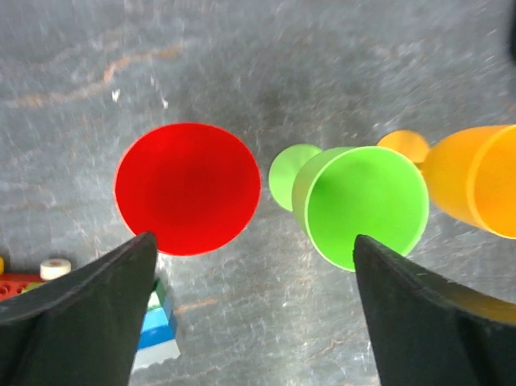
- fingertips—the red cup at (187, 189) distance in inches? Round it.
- About 3 in straight-line.
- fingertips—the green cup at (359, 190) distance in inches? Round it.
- About 7 in straight-line.
